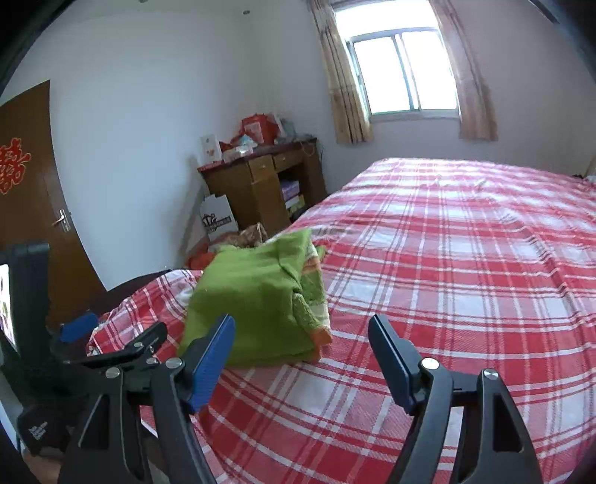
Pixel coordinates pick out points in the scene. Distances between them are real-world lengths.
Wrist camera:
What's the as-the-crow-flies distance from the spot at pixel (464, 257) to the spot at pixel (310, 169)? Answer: My estimate is 209.2 centimeters.
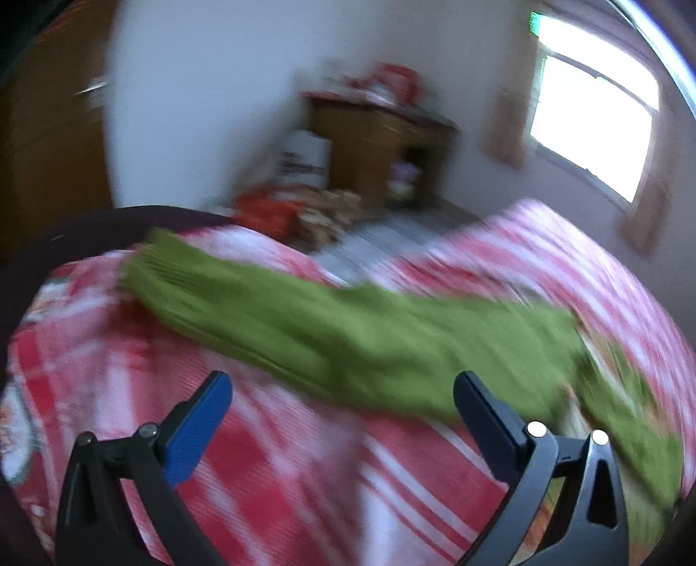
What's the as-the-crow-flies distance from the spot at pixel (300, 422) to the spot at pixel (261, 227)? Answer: My estimate is 130.9 centimeters.
